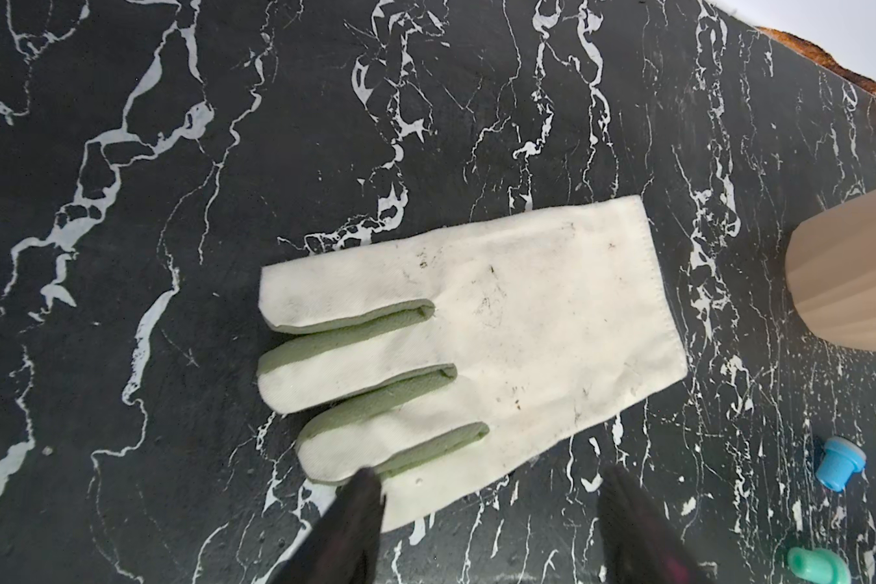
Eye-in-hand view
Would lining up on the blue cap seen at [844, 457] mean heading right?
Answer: Yes.
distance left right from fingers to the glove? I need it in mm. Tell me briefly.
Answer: Just about 6 millimetres to the left.
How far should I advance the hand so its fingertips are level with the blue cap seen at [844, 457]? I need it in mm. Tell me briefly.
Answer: About 173 millimetres along the axis.
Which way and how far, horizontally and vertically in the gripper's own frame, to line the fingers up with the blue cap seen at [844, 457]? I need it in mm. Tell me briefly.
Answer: You'd move 276 millimetres to the right and 208 millimetres down.
